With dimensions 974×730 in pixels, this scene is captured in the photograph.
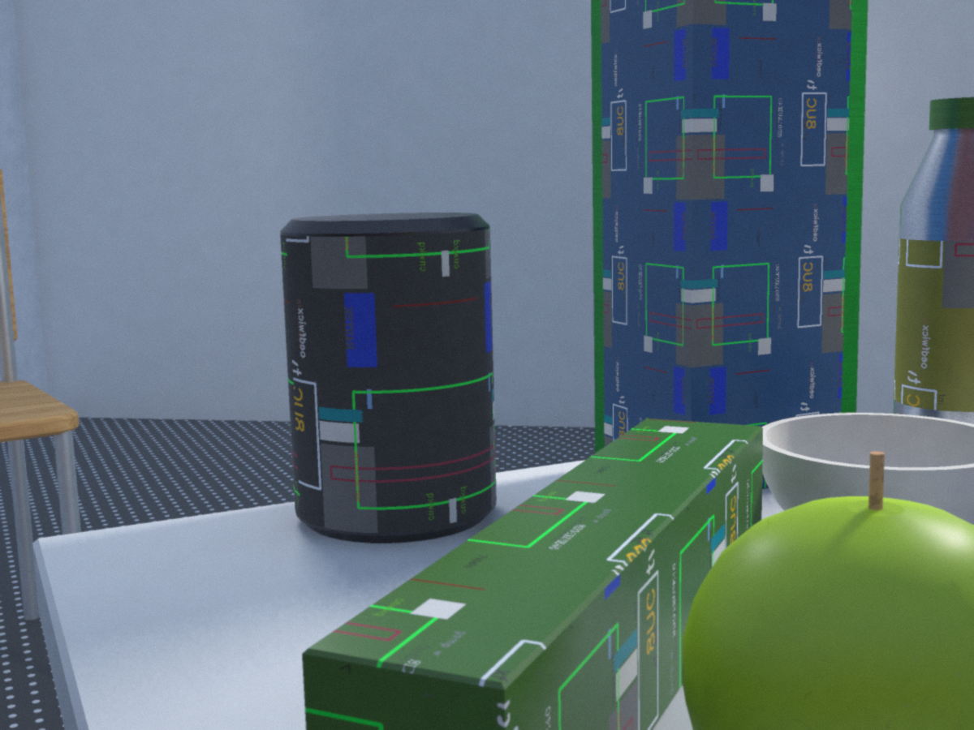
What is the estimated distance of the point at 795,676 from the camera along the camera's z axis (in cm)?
18.7

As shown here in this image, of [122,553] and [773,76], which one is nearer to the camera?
[122,553]

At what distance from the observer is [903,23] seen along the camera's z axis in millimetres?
3346

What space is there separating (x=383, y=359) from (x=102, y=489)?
293.7cm

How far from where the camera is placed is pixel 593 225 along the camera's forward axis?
186.2cm

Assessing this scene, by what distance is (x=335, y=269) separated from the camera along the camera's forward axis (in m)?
0.379

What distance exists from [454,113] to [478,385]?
3346 mm

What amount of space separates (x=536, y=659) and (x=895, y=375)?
0.393m

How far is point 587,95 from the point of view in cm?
355.7

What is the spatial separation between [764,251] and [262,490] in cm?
275.6

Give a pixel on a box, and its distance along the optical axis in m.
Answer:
[553, 599], 0.216 m

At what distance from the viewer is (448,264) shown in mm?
384

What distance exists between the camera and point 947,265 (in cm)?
50.4

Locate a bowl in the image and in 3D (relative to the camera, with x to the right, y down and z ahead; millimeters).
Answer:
(855, 447), at (132, 30, 415)

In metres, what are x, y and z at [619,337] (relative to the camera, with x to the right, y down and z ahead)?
(0.054, -0.011, 0.473)

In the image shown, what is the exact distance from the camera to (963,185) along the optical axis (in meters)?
0.499

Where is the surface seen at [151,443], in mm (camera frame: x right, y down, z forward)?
(-1061, 248, 3657)

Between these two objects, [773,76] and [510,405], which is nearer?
[773,76]

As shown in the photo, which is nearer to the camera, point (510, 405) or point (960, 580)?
point (960, 580)
